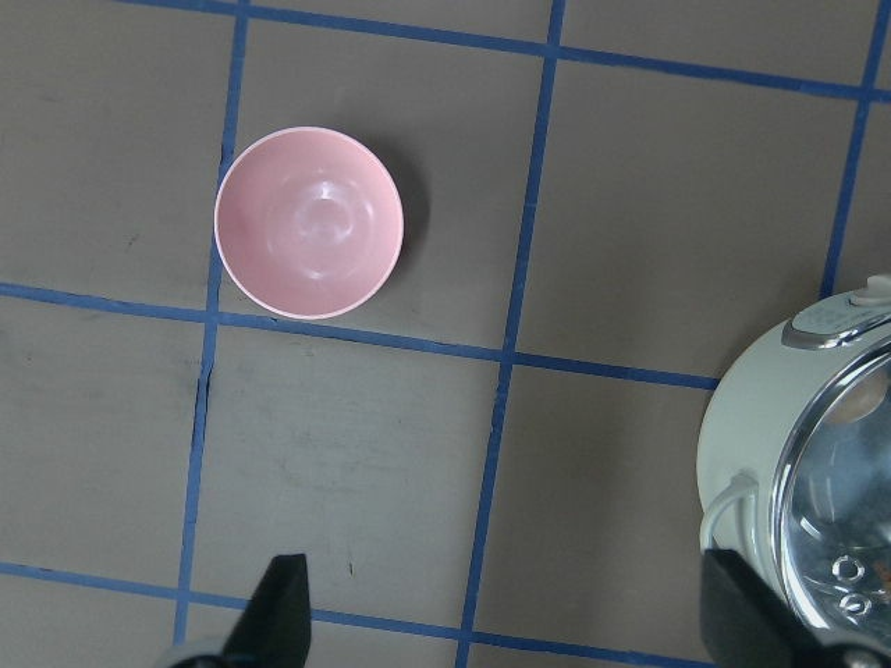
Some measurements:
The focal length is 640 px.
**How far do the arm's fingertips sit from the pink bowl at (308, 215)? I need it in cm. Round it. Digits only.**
39

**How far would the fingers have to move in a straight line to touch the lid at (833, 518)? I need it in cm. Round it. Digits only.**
42

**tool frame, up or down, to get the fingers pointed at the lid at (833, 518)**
down

